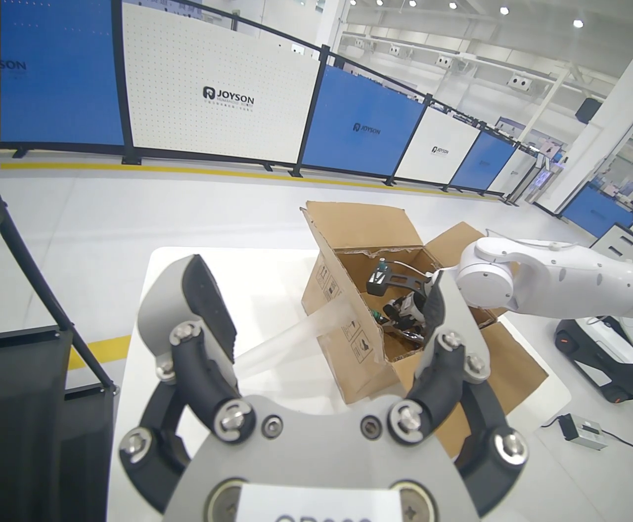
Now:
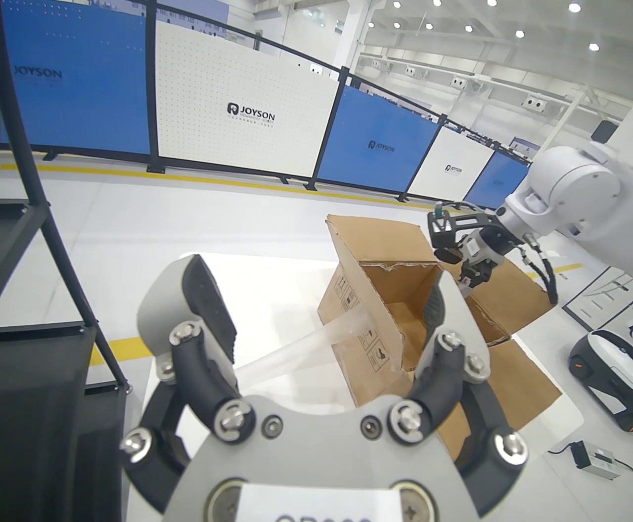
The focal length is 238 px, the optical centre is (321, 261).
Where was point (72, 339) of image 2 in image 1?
[48, 345]
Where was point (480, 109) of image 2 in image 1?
[466, 88]
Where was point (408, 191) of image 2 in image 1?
[395, 174]
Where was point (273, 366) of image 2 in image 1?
[256, 361]
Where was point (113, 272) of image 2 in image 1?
[91, 271]
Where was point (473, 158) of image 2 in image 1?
[459, 139]
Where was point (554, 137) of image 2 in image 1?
[539, 116]
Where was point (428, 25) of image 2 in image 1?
[411, 2]
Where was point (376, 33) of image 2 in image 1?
[358, 11]
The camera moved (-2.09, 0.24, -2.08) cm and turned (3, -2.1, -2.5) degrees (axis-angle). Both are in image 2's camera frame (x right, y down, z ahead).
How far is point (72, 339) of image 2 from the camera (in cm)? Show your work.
Same point in image 1: (48, 345)
Lens distortion: too large to triangulate
Depth ≈ 53.0 cm
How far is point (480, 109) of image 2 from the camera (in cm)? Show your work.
Same point in image 1: (466, 88)
Lens distortion: too large to triangulate
Depth ≈ 496.7 cm
